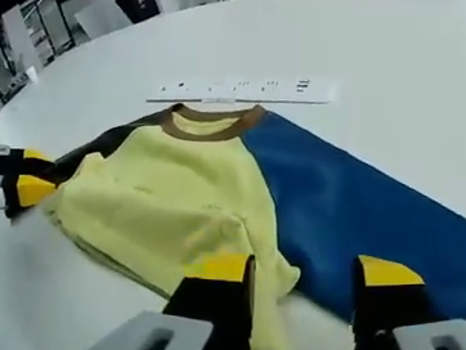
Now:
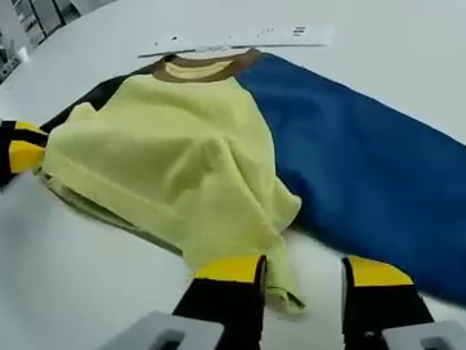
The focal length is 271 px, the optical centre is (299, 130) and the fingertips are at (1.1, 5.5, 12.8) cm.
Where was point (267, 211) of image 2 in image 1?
[268, 282]
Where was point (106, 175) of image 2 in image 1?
[116, 230]
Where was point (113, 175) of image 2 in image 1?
[123, 231]
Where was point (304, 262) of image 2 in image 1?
[302, 325]
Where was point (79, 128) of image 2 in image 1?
[90, 184]
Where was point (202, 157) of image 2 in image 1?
[208, 222]
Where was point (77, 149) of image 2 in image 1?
[89, 204]
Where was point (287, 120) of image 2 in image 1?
[289, 187]
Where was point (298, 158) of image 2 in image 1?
[298, 228]
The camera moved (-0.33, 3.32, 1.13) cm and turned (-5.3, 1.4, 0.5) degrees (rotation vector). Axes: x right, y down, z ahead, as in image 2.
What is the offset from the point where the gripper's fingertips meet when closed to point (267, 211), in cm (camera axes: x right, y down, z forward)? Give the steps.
Same point in image 1: (268, 282)
Lens distortion: too large to triangulate
Depth ≈ 13.8 cm
Right of the camera ≈ -1.7 cm
Down from the camera ≈ 4.3 cm
Offset = (right, down, depth) − fingertips = (-1.7, 4.3, 13.8) − (1.1, 5.5, 12.8) = (-2.8, -1.2, 1.0) cm
Between the fingers? maybe
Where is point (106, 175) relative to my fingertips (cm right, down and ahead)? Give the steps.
Same point in image 1: (116, 230)
Lens distortion: too large to triangulate
Depth ≈ 16.0 cm
Right of the camera ≈ -14.1 cm
Down from the camera ≈ 3.3 cm
Offset = (right, down, depth) − fingertips = (-14.1, 3.3, 16.0) − (1.1, 5.5, 12.8) = (-15.2, -2.2, 3.2) cm
Between the fingers? no
